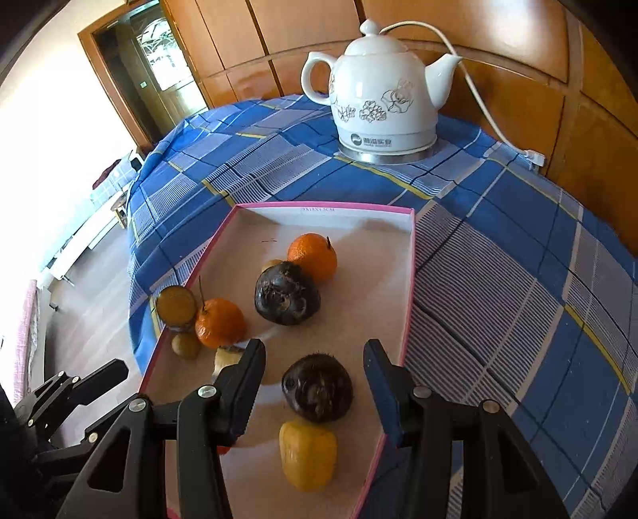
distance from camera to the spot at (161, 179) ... 48.9 cm.
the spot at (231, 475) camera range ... 13.1 cm.
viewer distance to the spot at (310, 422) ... 13.6 cm.
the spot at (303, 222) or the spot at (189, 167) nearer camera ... The spot at (303, 222).
